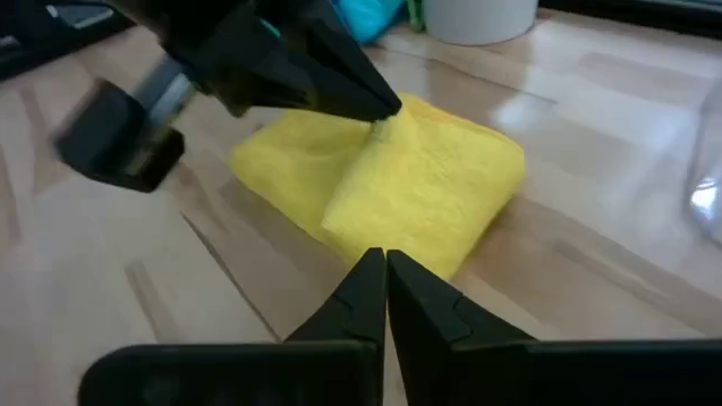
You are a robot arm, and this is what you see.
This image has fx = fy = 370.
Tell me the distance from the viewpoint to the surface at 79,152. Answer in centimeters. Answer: Its depth is about 12.3 centimeters.
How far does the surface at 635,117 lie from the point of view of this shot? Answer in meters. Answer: 0.228 meters.
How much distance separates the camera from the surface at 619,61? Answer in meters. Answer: Approximately 0.269 meters.
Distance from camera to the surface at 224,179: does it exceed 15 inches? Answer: No.
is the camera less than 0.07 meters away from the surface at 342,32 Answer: No.
